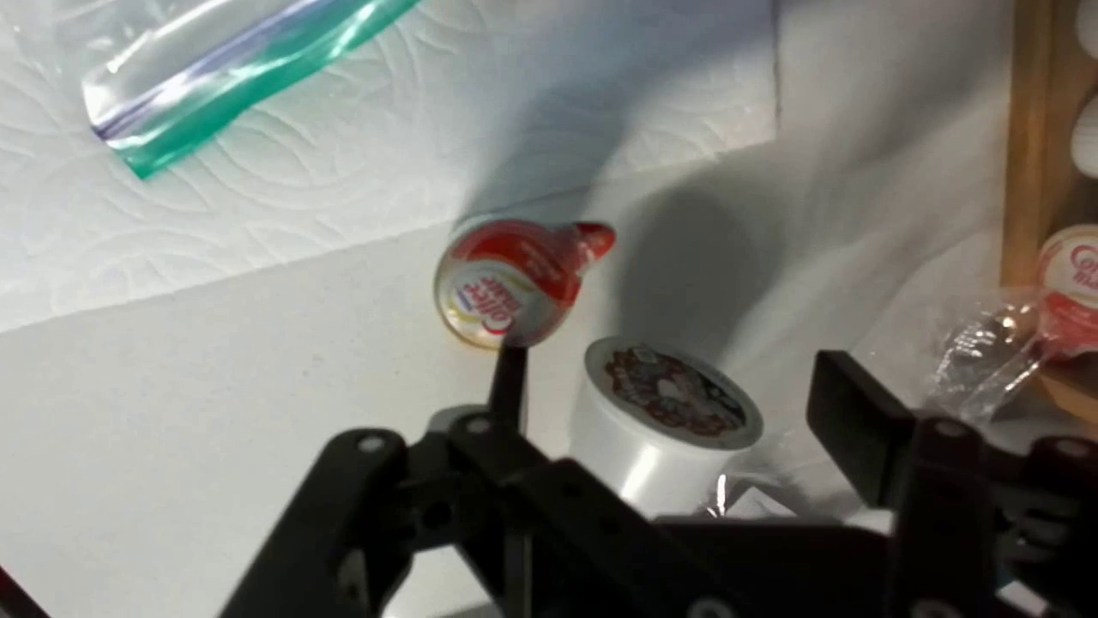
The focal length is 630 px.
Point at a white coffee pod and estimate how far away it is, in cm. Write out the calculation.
Position in the image: (651, 463)
Edge pixels: (584, 365), (720, 473)
Apparent size = √((720 - 584)² + (473 - 365)²) = 174 px
Actual size ≈ 4.2 cm
Depth = focal length · actual size / apparent size = 630 · 4.2 / 174 = 15.2 cm
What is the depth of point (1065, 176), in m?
0.180
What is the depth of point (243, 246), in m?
0.165
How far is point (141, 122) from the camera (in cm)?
14.6
